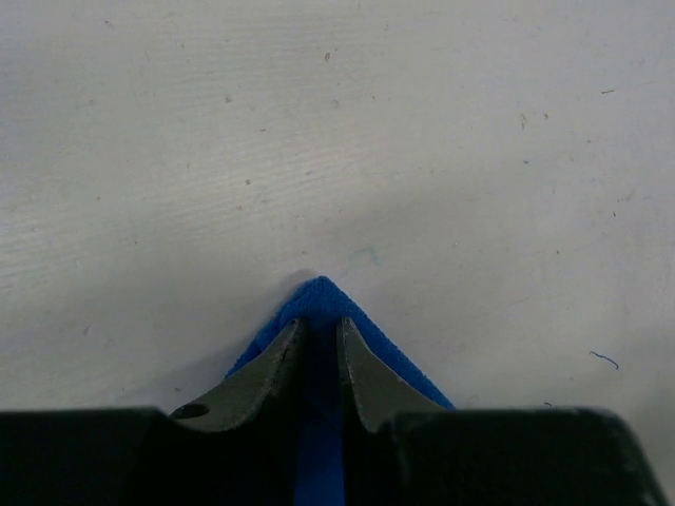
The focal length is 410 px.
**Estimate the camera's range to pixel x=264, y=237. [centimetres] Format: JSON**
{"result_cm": 15.5}

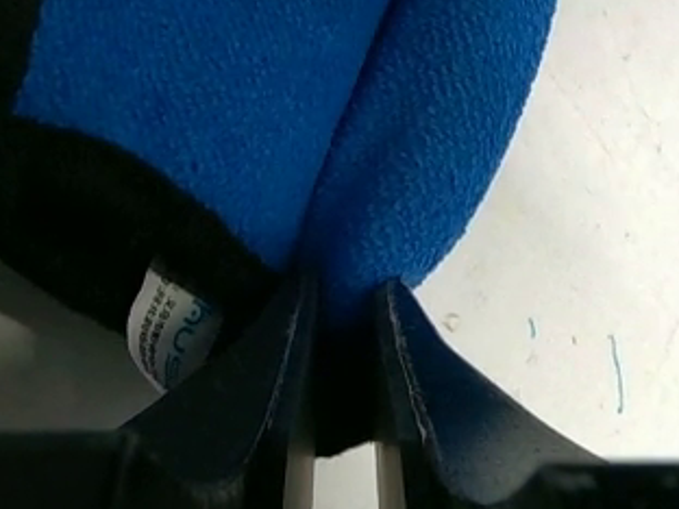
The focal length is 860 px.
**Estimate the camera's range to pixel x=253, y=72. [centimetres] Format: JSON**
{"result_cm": 13.7}

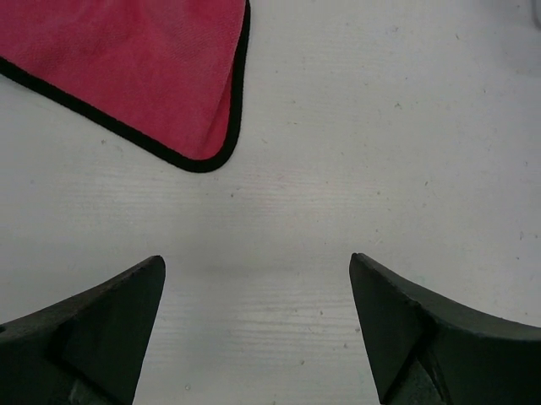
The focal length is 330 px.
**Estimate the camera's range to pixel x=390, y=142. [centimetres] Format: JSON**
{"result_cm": 27.4}

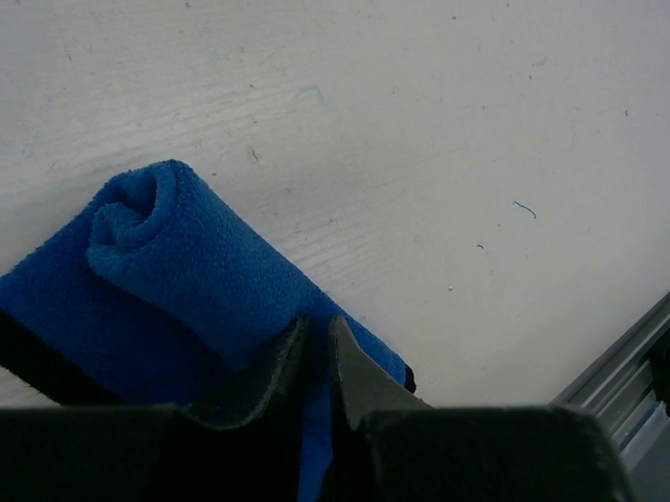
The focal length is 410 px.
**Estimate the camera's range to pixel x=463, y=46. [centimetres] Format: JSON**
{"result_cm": 21.3}

